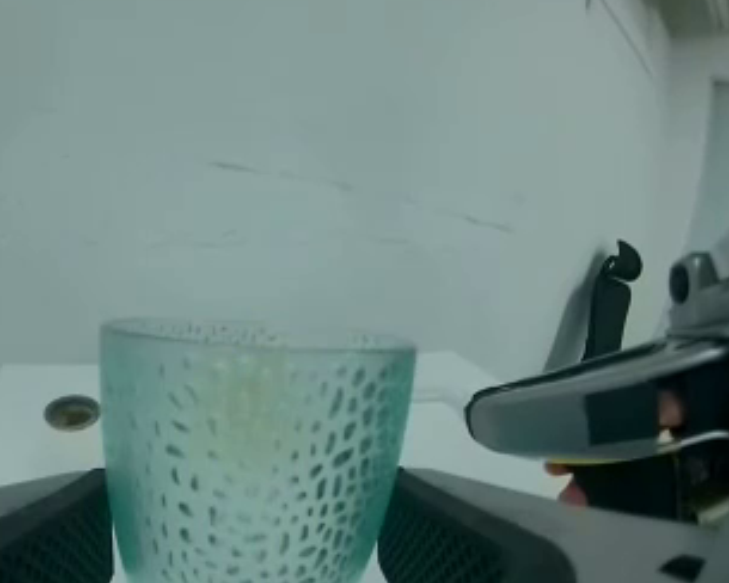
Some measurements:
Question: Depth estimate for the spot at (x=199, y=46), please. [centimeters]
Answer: 52.5 centimeters

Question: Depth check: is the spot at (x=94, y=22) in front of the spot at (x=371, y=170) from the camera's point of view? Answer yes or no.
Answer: yes

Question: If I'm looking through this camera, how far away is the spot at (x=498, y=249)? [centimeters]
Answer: 122.0 centimeters

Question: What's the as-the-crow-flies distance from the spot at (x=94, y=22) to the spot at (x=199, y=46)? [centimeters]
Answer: 18.9 centimeters

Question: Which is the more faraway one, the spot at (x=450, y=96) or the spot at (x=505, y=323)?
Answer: the spot at (x=505, y=323)

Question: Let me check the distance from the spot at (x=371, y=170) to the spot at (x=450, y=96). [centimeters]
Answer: 31.7 centimeters

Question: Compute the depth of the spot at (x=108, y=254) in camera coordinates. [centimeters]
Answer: 53.6 centimeters

